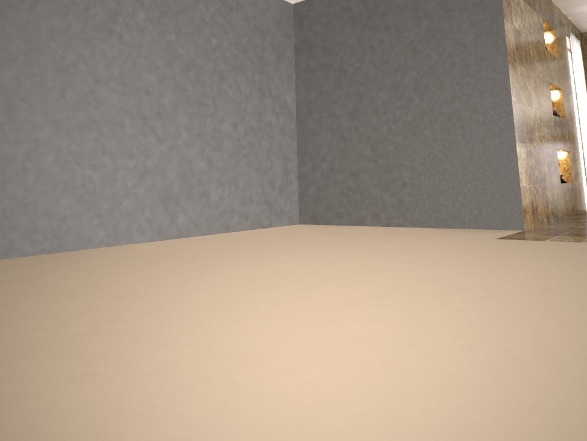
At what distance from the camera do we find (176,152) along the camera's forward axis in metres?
4.47

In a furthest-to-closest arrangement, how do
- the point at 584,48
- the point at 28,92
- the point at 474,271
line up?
the point at 584,48 > the point at 28,92 > the point at 474,271

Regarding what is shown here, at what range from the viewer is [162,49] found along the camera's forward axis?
4285mm

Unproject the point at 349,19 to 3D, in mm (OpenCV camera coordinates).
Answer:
(591, -2090, 5193)

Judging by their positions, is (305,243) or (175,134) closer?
(305,243)

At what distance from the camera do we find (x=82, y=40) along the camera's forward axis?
12.2 feet

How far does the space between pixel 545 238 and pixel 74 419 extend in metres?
3.42

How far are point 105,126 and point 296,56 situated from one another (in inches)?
100

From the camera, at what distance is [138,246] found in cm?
402

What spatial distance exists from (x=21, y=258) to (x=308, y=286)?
2.18 metres

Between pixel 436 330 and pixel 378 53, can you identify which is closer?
pixel 436 330

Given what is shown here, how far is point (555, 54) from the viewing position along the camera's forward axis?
19.1 ft

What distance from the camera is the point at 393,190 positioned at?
505 centimetres

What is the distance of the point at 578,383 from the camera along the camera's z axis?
114 centimetres

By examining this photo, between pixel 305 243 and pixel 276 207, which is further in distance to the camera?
pixel 276 207

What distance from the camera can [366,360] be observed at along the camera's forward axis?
132 centimetres

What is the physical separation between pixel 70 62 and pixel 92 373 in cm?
304

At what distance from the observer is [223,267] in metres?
2.84

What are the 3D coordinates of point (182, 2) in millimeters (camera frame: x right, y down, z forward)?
(-1009, -1936, 4425)

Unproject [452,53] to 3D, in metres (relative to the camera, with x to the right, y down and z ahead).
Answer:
(1.45, -1.49, 4.54)

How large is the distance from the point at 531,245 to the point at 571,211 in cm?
281

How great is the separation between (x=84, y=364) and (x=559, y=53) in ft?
20.4

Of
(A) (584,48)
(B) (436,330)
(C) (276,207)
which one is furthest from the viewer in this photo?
(A) (584,48)
